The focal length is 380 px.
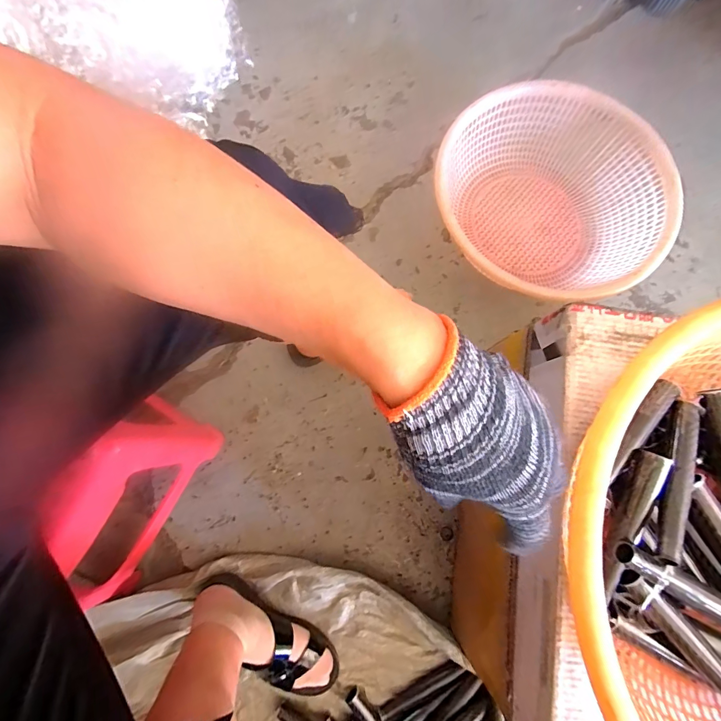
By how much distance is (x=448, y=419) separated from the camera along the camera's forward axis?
0.164 metres

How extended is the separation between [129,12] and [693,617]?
1.041m

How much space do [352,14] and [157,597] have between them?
1.177 m

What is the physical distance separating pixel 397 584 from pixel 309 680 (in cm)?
18.2

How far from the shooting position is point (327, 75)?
81.3 centimetres

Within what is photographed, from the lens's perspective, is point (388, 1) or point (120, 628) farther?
point (388, 1)

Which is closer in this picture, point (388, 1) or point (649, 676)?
point (649, 676)

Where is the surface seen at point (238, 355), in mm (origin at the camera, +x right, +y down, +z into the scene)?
(-222, -9, 688)

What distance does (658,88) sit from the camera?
32.29 inches

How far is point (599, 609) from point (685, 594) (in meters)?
0.131

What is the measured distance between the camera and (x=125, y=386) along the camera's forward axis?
0.356 metres

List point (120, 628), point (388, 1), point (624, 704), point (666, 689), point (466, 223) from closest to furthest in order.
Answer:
point (624, 704) → point (666, 689) → point (120, 628) → point (466, 223) → point (388, 1)

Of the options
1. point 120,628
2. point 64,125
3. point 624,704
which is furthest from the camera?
point 120,628

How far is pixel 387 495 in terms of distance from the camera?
0.649 metres

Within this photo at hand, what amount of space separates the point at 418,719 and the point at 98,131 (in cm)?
77.9

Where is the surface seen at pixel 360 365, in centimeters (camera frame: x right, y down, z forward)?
(0.0, 0.2, 16.6)

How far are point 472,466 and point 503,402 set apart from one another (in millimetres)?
33

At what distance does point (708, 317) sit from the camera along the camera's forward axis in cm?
27.6

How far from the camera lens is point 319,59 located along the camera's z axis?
819mm

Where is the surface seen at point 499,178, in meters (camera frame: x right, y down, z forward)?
(0.282, -0.371, 0.767)

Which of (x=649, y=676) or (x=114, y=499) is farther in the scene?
(x=114, y=499)

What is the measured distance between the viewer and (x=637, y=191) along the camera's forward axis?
2.223 ft

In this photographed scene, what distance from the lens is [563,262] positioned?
0.733m
